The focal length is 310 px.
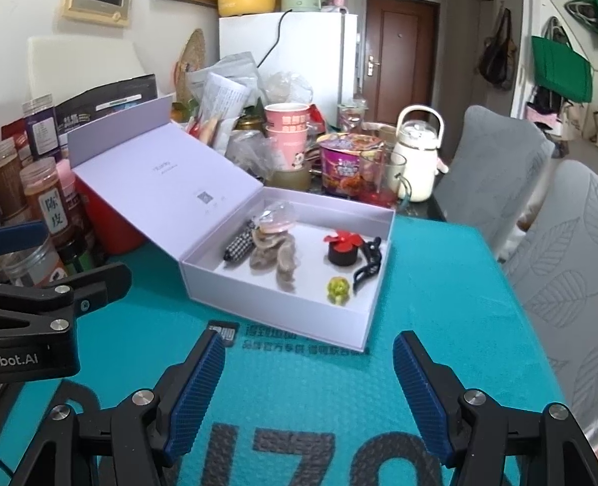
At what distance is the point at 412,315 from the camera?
1.145ft

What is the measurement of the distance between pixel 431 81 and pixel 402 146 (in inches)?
141.70

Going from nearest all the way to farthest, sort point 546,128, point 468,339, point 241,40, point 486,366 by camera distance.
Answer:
point 486,366
point 468,339
point 241,40
point 546,128

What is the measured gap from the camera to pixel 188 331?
12.91 inches

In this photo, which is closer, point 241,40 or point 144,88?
point 144,88

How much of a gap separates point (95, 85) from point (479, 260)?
2.719 ft

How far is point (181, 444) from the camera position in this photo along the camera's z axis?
2.72 inches

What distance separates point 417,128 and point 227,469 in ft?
2.025

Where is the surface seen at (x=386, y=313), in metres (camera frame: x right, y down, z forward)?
(0.104, 0.084, 0.355)

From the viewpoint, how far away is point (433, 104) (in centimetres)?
335.0

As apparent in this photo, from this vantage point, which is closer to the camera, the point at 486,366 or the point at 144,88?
the point at 486,366

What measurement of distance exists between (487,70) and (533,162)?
1696mm

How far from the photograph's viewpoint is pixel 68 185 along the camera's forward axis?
0.381m

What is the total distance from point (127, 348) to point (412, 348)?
320mm

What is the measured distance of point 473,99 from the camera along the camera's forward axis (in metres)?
2.365

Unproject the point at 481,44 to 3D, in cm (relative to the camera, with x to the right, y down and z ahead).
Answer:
(166.8, -186.3, 206.3)

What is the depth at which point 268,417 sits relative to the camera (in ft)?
0.808

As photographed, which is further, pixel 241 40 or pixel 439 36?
pixel 439 36

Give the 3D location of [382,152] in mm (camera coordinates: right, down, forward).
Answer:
(159, -174, 562)

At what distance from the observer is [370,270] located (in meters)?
0.398

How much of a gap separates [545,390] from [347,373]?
0.231 metres

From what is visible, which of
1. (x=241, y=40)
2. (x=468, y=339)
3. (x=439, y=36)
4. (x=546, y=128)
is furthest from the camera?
(x=439, y=36)

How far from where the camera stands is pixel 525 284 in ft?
1.459
